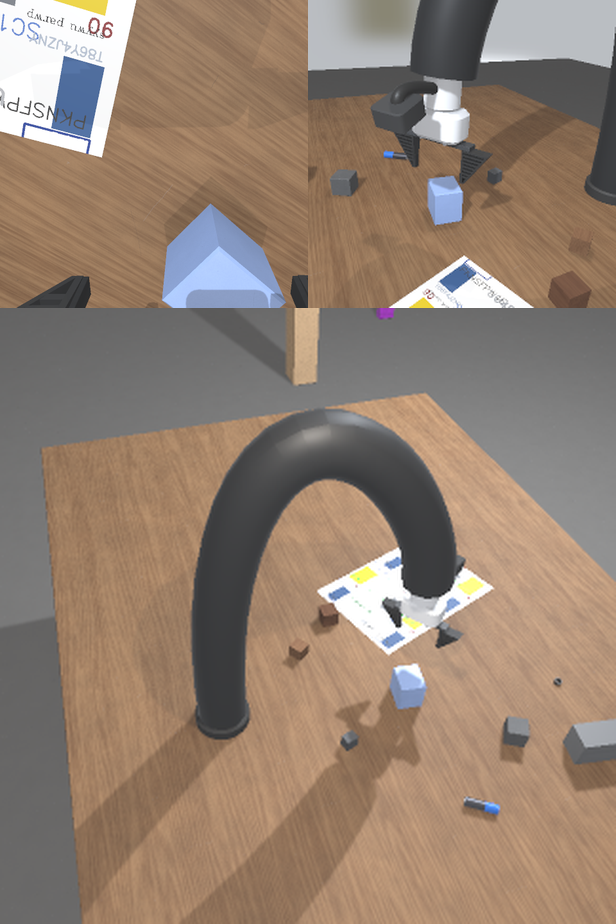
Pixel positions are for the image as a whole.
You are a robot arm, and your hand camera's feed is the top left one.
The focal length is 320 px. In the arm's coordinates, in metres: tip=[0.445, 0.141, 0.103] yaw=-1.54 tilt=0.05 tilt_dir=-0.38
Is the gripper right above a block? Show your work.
Block: pixel (218, 268)
Where the gripper would land: (187, 182)
Offset right in the picture ≈ 0.015 m
Offset up in the picture ≈ -0.025 m
Picture right, in the arm's axes = (cos(yaw), sin(yaw)) = (cos(-1.54), sin(-1.54)) = (0.031, -1.000)
Picture up, in the arm's axes = (-sin(yaw), cos(yaw)) = (1.000, 0.031)
Move = offset right × picture right + offset up × picture up = 0.015 × (0.031, -1.000) + (-0.025) × (1.000, 0.031) = (-0.025, -0.016) m
Target = tip + move = (0.445, 0.141) + (-0.025, -0.016) = (0.420, 0.125) m
Distance to move = √((-0.025)² + (-0.016)²) = 0.030 m
Lined up (within 0.02 m)? 0.030 ≥ 0.02, so no
